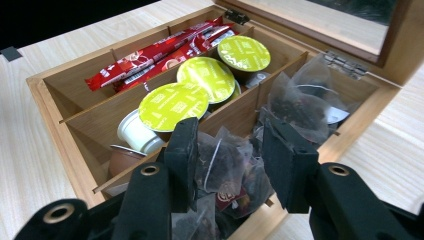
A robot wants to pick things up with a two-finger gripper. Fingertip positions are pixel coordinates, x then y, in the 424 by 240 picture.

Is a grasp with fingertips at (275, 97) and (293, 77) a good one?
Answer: Yes

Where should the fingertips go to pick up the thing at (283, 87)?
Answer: [[275, 96], [293, 78]]

